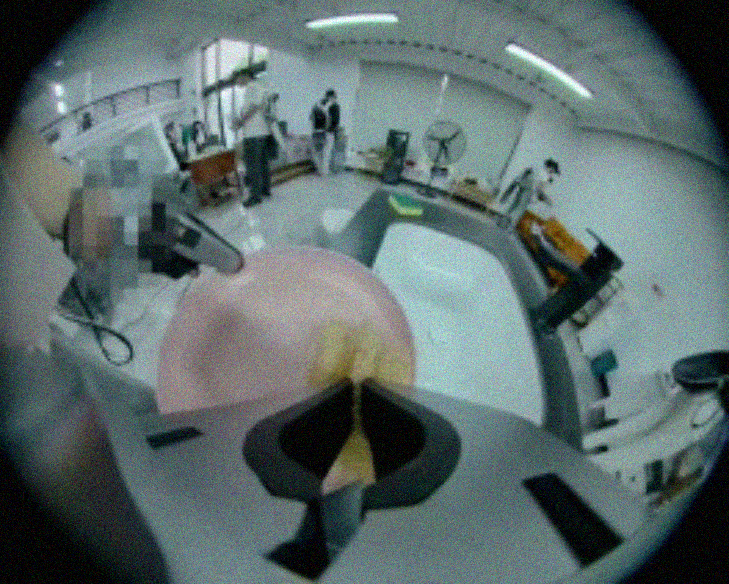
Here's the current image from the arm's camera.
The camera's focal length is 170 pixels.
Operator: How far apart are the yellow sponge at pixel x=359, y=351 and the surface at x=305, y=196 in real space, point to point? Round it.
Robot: 2.6 metres
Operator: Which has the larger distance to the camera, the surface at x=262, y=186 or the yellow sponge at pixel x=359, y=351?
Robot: the surface at x=262, y=186
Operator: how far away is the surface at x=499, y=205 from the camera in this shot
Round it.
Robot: 3.0 metres
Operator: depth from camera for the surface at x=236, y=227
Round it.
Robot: 1.6 metres
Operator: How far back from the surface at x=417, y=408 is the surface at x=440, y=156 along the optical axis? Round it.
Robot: 2.4 metres
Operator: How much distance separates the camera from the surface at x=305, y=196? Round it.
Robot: 2.2 metres
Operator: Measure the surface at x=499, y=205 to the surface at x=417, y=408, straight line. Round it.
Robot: 4.6 metres
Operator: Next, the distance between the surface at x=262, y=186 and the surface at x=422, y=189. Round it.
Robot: 2.9 metres
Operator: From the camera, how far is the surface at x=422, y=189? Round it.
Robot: 3.1 metres
